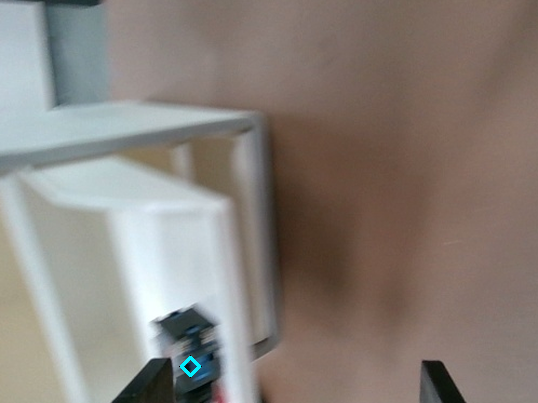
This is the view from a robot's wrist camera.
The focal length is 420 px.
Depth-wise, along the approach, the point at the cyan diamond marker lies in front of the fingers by 9 centimetres.
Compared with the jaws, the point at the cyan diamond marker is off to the left.
